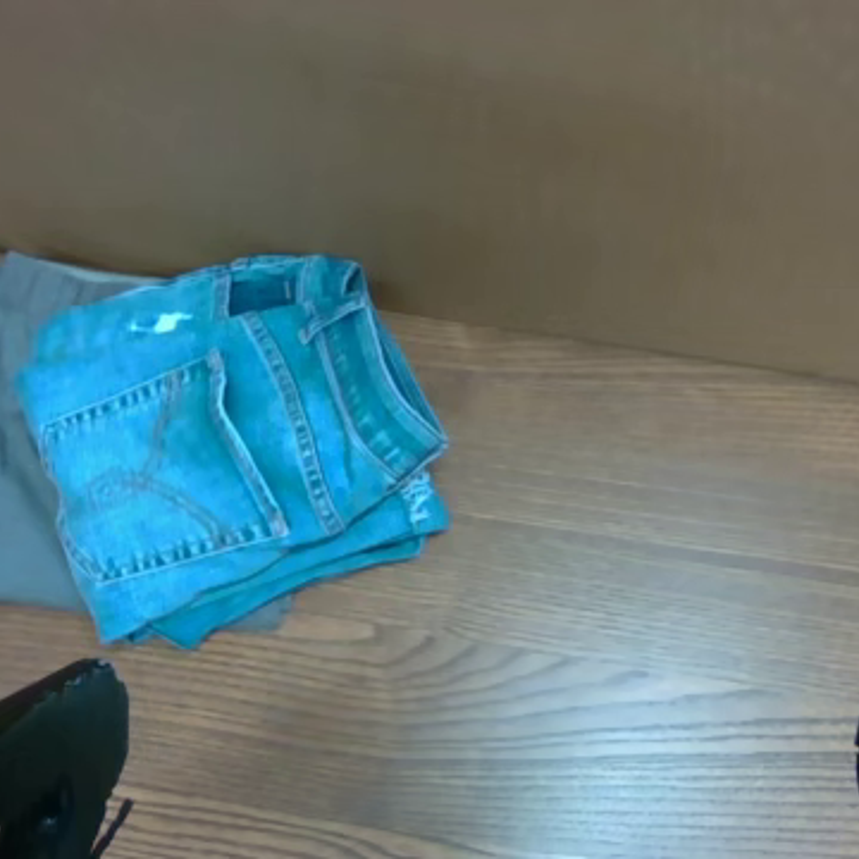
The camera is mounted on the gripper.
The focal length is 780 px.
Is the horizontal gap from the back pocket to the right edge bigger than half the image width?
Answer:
yes
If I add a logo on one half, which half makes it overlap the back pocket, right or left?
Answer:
left
